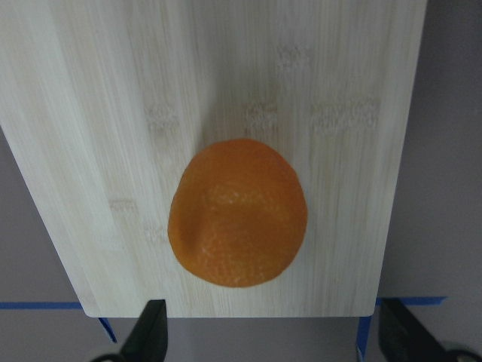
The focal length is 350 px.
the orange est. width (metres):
0.066
